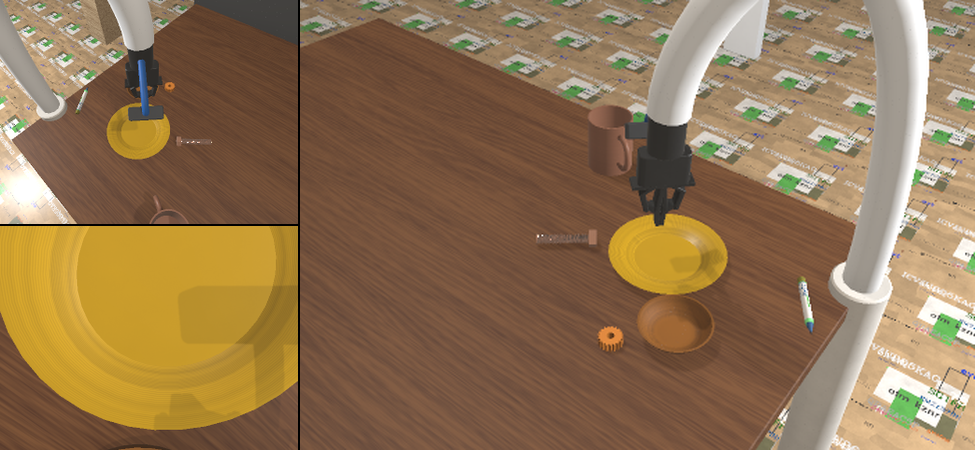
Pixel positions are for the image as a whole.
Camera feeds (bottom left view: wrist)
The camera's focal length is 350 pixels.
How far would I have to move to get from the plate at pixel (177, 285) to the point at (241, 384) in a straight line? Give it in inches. about 2.8 in
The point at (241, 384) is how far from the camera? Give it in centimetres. about 21.2 cm
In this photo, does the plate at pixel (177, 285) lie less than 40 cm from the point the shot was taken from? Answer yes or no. yes
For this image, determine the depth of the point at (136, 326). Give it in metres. about 0.199 m
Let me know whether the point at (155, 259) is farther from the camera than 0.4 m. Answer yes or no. no
